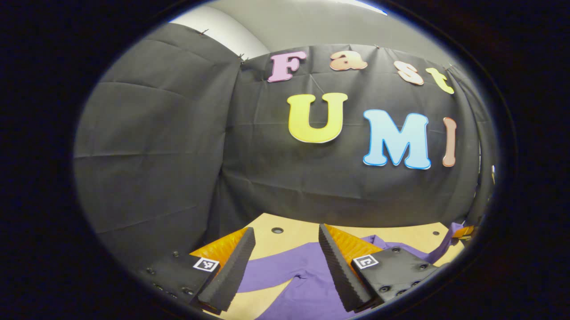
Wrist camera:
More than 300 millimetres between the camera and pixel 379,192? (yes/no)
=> Yes
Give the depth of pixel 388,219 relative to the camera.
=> 559 millimetres
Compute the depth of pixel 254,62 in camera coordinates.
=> 1068 millimetres
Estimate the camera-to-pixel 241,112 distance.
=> 1034 millimetres
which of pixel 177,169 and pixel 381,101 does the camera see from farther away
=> Pixel 177,169
